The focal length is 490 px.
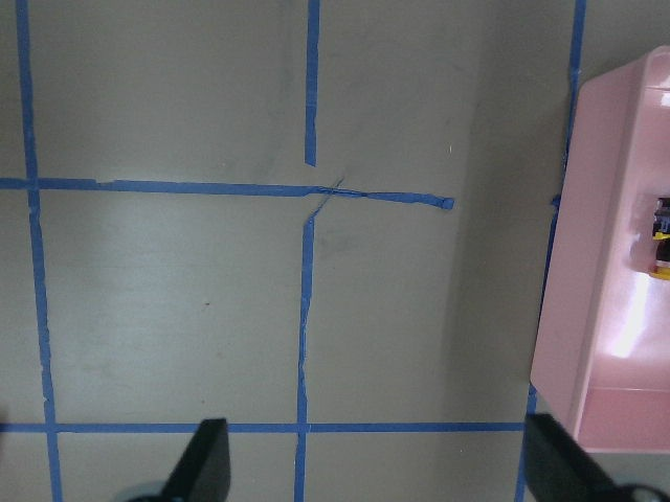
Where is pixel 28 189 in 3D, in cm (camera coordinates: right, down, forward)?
(-27.1, -5.5, 42.6)

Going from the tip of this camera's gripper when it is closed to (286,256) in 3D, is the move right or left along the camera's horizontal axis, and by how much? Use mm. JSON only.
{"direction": "left", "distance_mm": 59}

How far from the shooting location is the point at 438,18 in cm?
42.3

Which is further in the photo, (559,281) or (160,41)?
(559,281)

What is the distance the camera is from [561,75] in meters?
0.44

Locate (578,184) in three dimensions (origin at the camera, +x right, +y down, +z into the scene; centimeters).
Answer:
(21.3, -6.0, 42.8)

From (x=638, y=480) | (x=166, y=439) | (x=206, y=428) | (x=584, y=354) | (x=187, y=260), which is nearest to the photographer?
(x=206, y=428)

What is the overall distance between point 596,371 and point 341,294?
0.28m

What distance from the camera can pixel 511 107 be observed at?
44.1 centimetres

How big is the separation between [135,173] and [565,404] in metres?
0.42

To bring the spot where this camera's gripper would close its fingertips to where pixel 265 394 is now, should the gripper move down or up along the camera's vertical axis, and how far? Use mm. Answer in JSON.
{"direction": "down", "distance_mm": 82}

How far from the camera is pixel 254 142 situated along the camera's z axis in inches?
17.00

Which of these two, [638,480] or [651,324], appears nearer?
[651,324]

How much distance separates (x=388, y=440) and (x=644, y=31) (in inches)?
17.94

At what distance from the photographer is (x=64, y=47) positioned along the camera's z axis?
0.41m

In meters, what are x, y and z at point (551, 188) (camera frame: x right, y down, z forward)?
(0.202, -0.060, 0.458)

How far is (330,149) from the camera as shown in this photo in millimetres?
437

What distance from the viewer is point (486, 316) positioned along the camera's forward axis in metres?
0.48

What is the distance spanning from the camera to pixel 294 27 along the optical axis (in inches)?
16.39

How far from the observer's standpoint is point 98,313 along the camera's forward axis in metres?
0.45

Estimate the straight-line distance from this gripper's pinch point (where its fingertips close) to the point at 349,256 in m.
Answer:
0.30

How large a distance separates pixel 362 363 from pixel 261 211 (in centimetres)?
17.7

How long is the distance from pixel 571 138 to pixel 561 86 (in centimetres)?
4.8

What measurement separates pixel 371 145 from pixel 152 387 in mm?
309

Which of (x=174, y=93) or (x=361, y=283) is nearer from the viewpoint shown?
(x=174, y=93)

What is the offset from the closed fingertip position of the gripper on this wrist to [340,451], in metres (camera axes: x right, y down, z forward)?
(-0.008, 0.144, 0.332)

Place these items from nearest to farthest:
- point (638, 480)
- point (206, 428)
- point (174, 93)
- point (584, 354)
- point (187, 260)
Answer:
point (206, 428) → point (584, 354) → point (174, 93) → point (187, 260) → point (638, 480)
